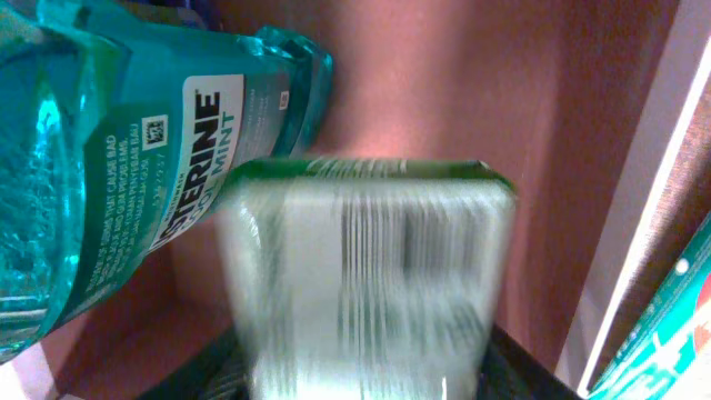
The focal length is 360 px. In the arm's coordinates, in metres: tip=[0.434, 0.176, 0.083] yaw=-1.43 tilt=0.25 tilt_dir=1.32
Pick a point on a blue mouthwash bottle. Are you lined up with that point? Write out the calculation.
Blue mouthwash bottle: pixel (147, 103)
Where the gripper would land: (395, 212)
Offset right in the image ~ -0.033 m
Offset up in the image ~ 0.059 m
Image right, in the arm's axes = (cos(yaw), sin(yaw)) = (cos(-1.43), sin(-1.43)) = (0.140, -0.990)
Image up, in the arm's axes = (-sin(yaw), cos(yaw)) = (0.990, 0.140)
Move = offset right * image right + offset up * image up = -0.033 * (0.140, -0.990) + 0.059 * (0.990, 0.140) = (0.054, 0.041) m
Target = tip + move = (0.434, 0.176) + (0.054, 0.041) = (0.488, 0.217) m
Distance to move = sqrt(0.054**2 + 0.041**2) = 0.068 m
Lined up (within 0.02 m)? 0.068 >= 0.02, so no
